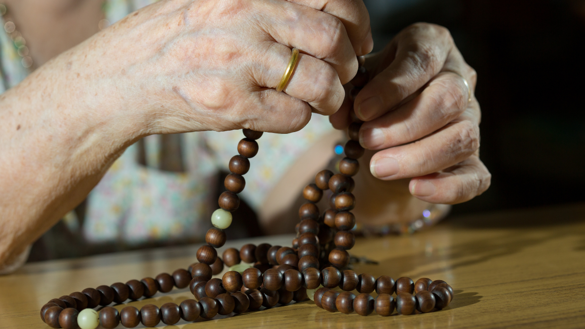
The longest side of the gold ring at [288, 70] is approximately 1.9 cm.
The z-distance from the camera to the gold ring at [288, 70] is 22.4 cm.
